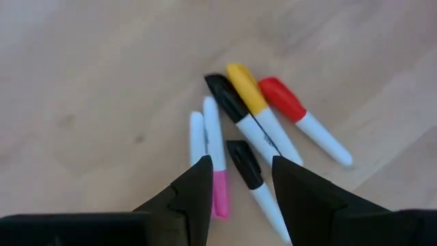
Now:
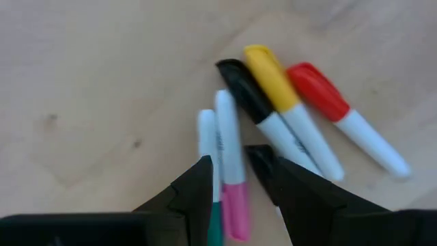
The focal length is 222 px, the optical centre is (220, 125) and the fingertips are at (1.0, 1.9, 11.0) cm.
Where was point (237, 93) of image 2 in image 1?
[220, 100]
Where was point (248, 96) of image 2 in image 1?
[229, 102]
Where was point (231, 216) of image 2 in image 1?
[214, 199]
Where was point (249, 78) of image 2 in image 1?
[230, 88]
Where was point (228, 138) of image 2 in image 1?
[213, 134]
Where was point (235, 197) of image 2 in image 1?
[218, 183]
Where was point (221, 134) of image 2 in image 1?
[207, 131]
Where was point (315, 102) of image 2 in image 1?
[279, 107]
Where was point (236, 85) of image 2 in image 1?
[219, 94]
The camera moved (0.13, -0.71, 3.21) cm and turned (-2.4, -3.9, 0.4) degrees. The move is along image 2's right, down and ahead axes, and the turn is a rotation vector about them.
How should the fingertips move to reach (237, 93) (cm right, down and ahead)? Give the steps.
Match in image 1: (220, 100)
Lens distortion: small
Without the rotation = (220, 100) rotated by (2.4, 3.9, -0.4) degrees = (235, 90)
Shift in y = 90 − 93 = -3 px, too small to triangulate
Depth ≈ 11.1 cm
Right of the camera = (x − centre x) × depth / focal length = (237 − 220) × 11.1 / 222 = 0.8 cm
Down from the camera = (y − centre y) × depth / focal length = (93 − 125) × 11.1 / 222 = -1.6 cm
Offset = (right, down, depth) − fingertips = (0.8, -1.6, 11.1) − (1.0, 1.9, 11.0) = (-0.2, -3.5, 0.1) cm
Between the fingers? no
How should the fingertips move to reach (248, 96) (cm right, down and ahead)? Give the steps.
Match in image 1: (229, 102)
Lens distortion: small
Without the rotation = (229, 102) rotated by (2.4, 3.9, -0.4) degrees = (244, 92)
Shift in x = 244 − 248 = -4 px, too small to triangulate
Depth ≈ 11.0 cm
Right of the camera = (x − centre x) × depth / focal length = (248 − 220) × 11.0 / 222 = 1.4 cm
Down from the camera = (y − centre y) × depth / focal length = (96 − 125) × 11.0 / 222 = -1.4 cm
Offset = (right, down, depth) − fingertips = (1.4, -1.4, 11.0) − (1.0, 1.9, 11.0) = (0.4, -3.3, 0.0) cm
Between the fingers? no
